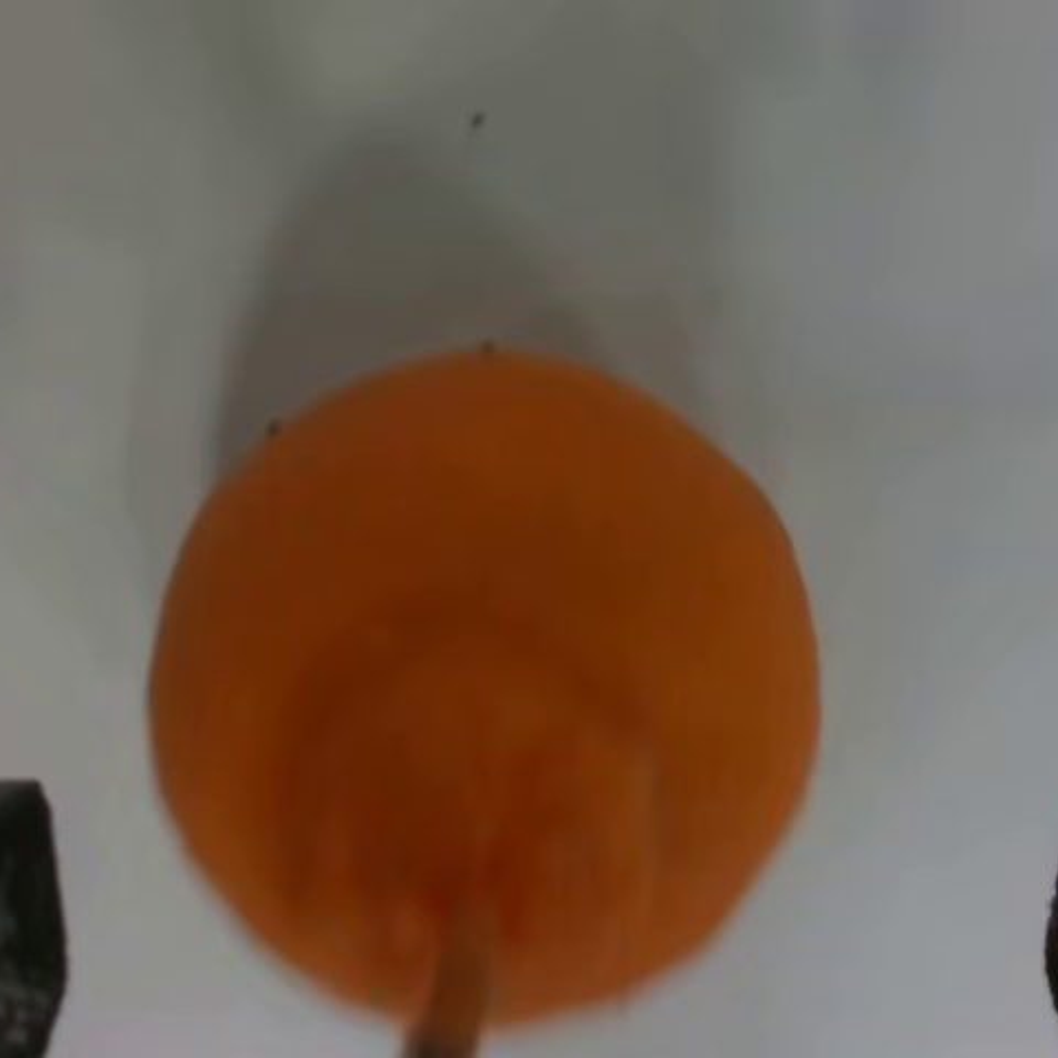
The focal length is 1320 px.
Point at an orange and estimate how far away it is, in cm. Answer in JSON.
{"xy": [483, 688], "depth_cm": 14.0}
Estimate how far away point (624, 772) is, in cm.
14.2
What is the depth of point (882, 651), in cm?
21.0
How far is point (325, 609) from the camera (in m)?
0.147
